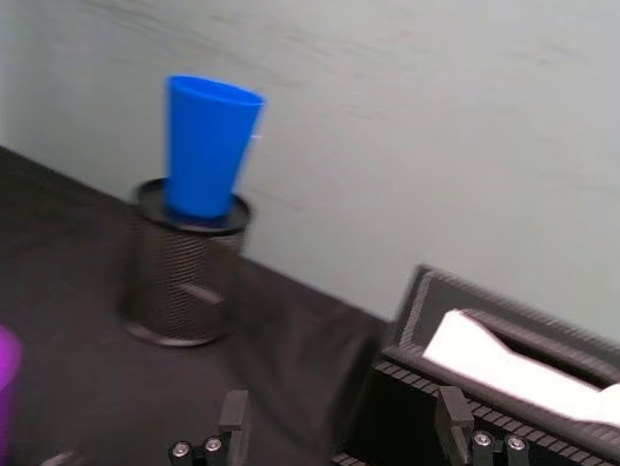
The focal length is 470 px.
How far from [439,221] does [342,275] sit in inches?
7.30

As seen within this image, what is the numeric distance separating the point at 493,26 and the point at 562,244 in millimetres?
309

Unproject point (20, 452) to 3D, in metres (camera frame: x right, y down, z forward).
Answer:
(-0.148, 0.113, 0.230)

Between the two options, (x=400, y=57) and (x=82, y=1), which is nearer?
(x=400, y=57)

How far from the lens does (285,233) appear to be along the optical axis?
31.29 inches

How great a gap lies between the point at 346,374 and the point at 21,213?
337 millimetres

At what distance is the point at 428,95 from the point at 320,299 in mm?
362

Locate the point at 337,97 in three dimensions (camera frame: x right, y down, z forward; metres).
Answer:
(0.040, -0.200, 0.693)

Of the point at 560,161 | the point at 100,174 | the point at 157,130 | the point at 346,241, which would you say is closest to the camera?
the point at 560,161

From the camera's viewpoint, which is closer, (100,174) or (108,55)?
(108,55)

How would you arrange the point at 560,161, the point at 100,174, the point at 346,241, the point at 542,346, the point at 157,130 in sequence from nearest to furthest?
the point at 542,346 < the point at 560,161 < the point at 346,241 < the point at 157,130 < the point at 100,174

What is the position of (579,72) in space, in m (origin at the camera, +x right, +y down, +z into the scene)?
(0.336, -0.200, 0.582)

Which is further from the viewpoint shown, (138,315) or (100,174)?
(100,174)

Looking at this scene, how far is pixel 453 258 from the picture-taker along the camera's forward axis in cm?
70.9

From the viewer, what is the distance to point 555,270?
0.663 meters

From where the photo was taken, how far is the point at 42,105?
88.4 centimetres

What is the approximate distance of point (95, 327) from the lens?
0.327 m

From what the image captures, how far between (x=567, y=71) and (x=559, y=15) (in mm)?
66

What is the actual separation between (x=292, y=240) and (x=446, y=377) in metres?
0.576

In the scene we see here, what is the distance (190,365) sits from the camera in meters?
0.319

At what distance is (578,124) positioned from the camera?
0.599 m

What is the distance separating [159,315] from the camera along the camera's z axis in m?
0.321

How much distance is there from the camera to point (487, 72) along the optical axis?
0.617 metres
